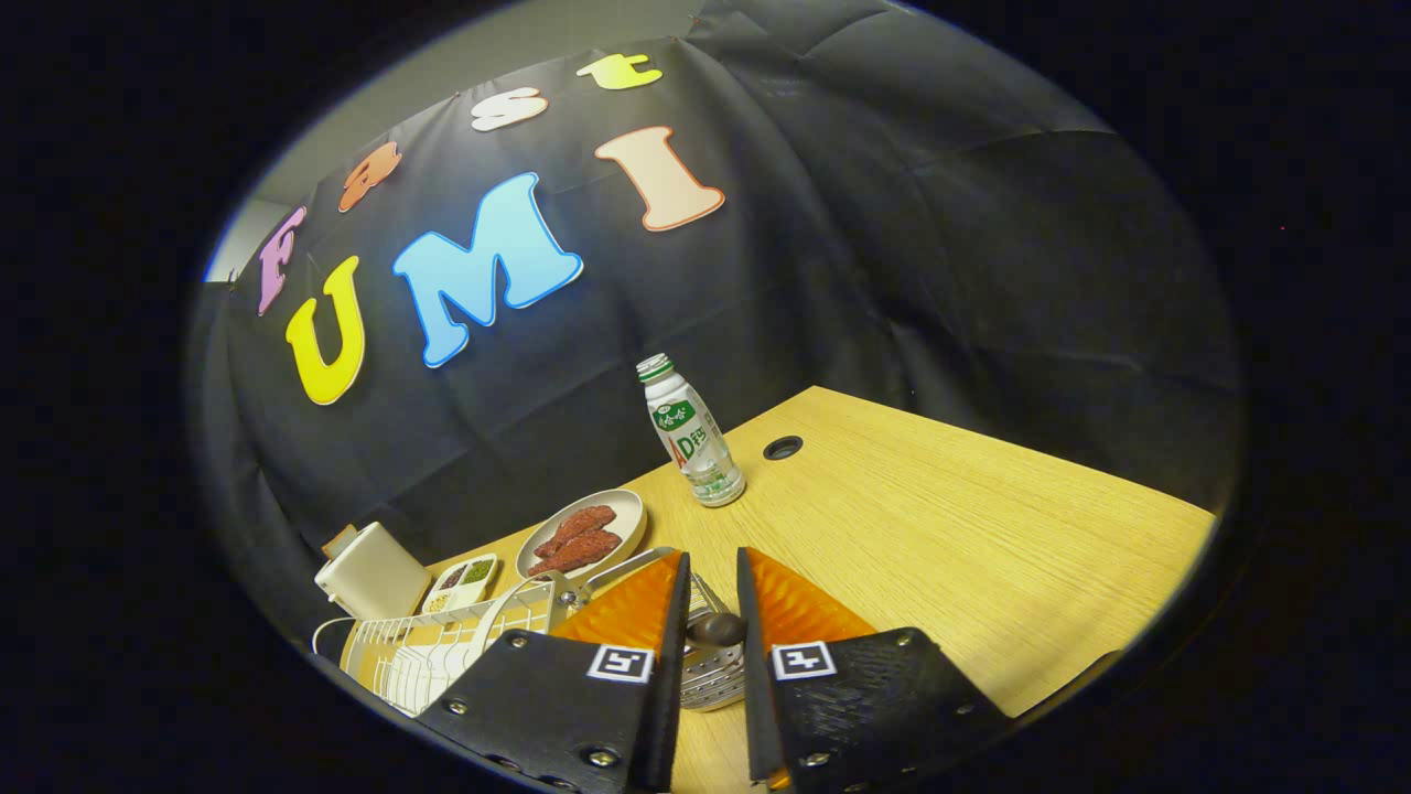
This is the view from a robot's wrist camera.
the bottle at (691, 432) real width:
57mm
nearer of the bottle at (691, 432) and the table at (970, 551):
the table
